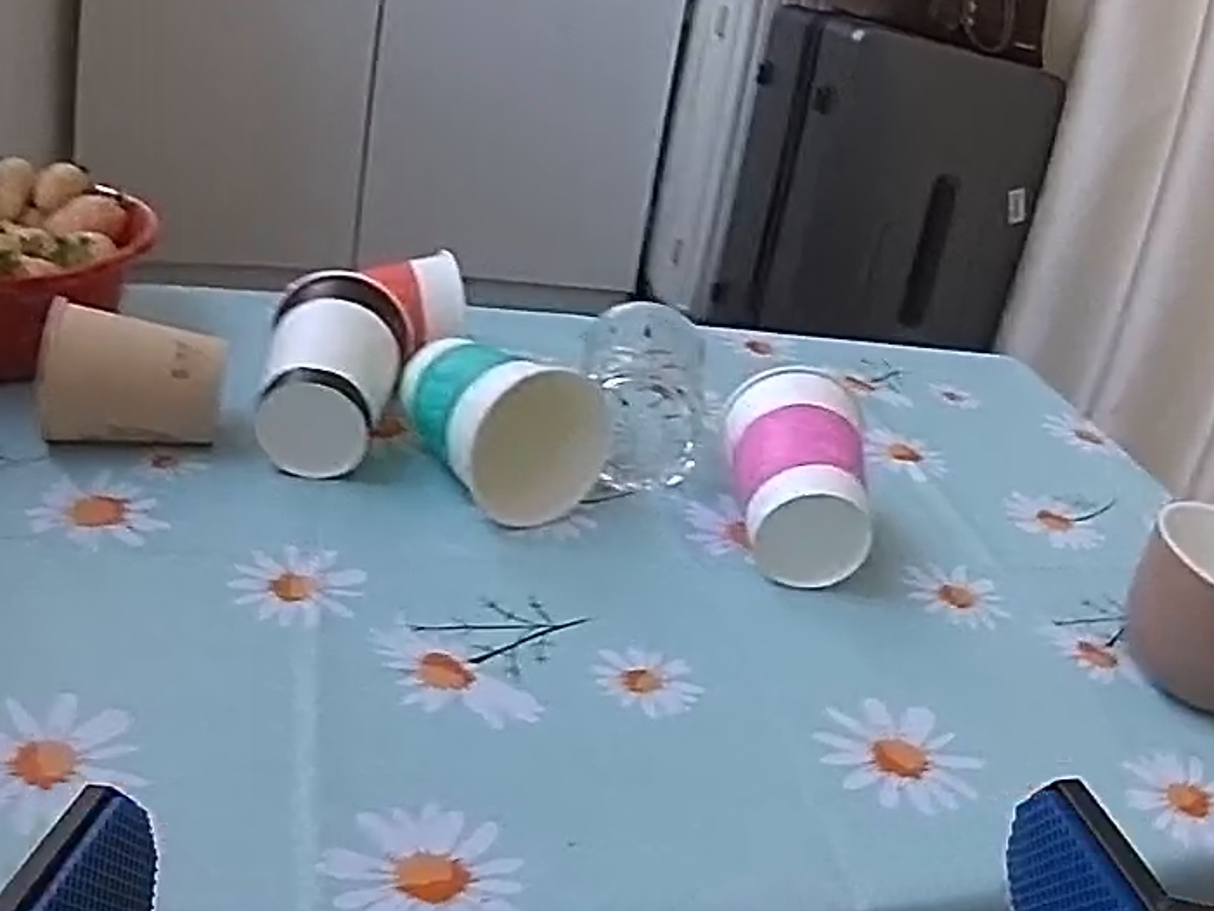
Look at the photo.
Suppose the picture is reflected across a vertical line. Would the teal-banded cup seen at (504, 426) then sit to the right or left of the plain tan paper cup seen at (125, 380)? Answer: left
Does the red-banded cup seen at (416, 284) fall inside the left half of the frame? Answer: yes
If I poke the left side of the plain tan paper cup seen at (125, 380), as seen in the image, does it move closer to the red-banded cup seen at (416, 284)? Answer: yes
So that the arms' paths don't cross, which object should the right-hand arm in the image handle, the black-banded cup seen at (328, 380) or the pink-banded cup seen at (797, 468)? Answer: the pink-banded cup
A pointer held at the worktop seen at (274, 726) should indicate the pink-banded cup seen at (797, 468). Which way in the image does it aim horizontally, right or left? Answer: right
